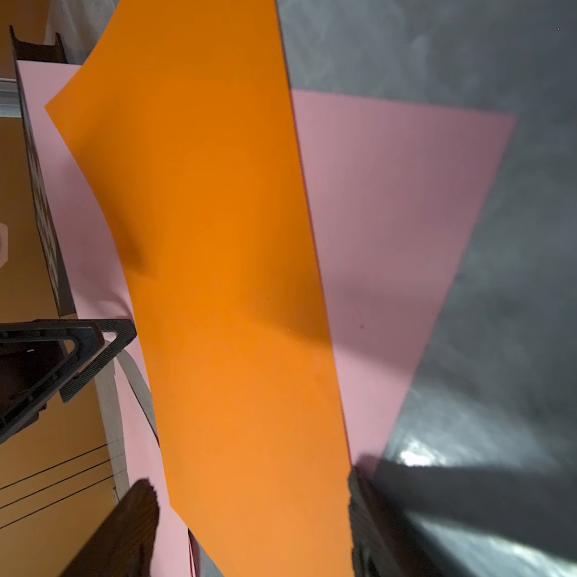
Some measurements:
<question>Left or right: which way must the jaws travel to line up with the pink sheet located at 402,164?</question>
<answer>Pretty sure it's right.</answer>
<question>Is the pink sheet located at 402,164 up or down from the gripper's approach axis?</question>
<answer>Shift up.</answer>
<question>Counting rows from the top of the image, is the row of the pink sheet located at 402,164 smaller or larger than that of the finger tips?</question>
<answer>The row number is smaller for the pink sheet located at 402,164.</answer>
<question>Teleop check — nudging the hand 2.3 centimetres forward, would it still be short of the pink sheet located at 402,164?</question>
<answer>nope</answer>
